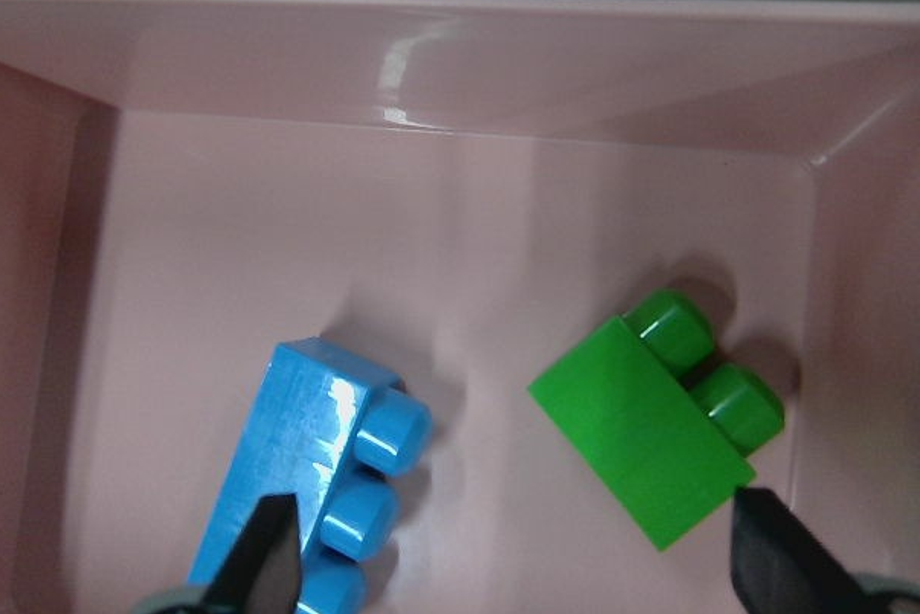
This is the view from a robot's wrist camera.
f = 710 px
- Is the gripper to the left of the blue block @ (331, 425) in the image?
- Nope.
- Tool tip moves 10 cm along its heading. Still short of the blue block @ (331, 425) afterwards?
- Nope.
